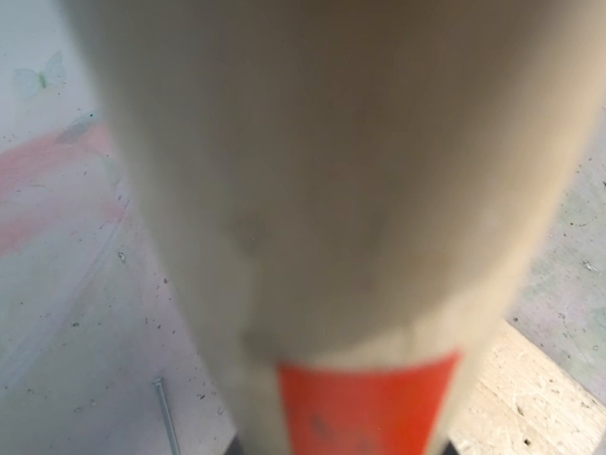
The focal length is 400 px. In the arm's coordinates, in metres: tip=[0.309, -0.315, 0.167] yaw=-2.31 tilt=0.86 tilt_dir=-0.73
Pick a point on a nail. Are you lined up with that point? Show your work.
Nail: at (156, 383)
Where the gripper would land, going straight down: (344, 376)
Offset right in the picture ~ -0.114 m
Offset up in the picture ~ -0.003 m
Picture right, in the arm's axes = (cos(yaw), sin(yaw)) = (cos(-2.31), sin(-2.31)) = (-0.674, -0.739)
Picture up, in the arm's axes = (-sin(yaw), cos(yaw)) = (0.739, -0.674)
Move = offset right * picture right + offset up * picture up = -0.114 * (-0.674, -0.739) + (-0.003) * (0.739, -0.674) = (0.075, 0.086) m
New position = tip + move = (0.309, -0.315) + (0.075, 0.086) = (0.384, -0.229) m
Length of the move = sqrt(0.075**2 + 0.086**2) = 0.114 m
Lined up (within 0.02 m)? 0.114 >= 0.02, so no
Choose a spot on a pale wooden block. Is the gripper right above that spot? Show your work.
Pale wooden block: at (530, 405)
Where the gripper would land, going straight down: (344, 376)
Offset right in the picture ~ 0.092 m
Offset up in the picture ~ -0.011 m
Picture right, in the arm's axes = (cos(yaw), sin(yaw)) = (cos(-2.31), sin(-2.31)) = (-0.674, -0.739)
Picture up, in the arm's axes = (-sin(yaw), cos(yaw)) = (0.739, -0.674)
Move = offset right * picture right + offset up * picture up = 0.092 * (-0.674, -0.739) + (-0.011) * (0.739, -0.674) = (-0.070, -0.061) m
New position = tip + move = (0.309, -0.315) + (-0.070, -0.061) = (0.239, -0.376) m
Length of the move = sqrt((-0.070)**2 + (-0.061)**2) = 0.093 m
Lined up (within 0.02 m)? 0.093 >= 0.02, so no
